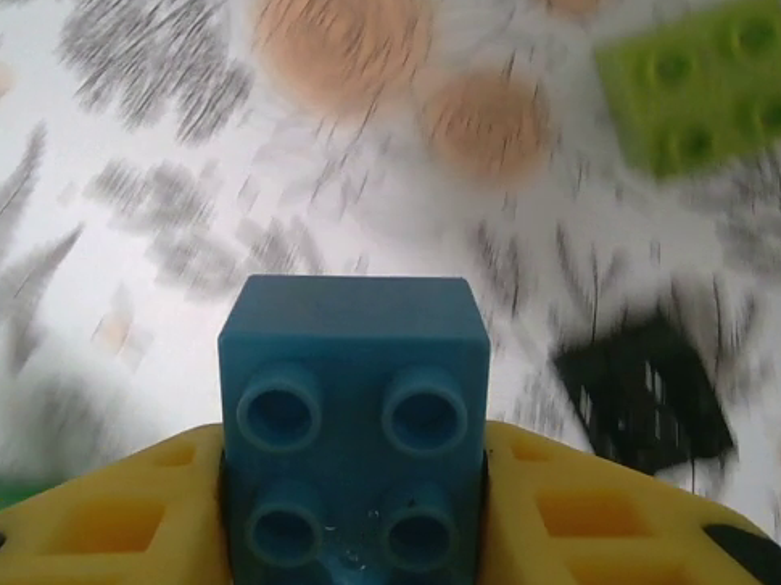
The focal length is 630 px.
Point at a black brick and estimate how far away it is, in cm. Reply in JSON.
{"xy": [644, 395], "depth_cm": 14.3}
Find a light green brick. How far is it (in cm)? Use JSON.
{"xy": [701, 81], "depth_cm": 12.6}
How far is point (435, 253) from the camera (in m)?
0.161
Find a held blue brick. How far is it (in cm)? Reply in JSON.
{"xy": [355, 419], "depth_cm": 7.4}
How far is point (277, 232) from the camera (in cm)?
16.4
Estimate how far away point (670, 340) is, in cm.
14.5
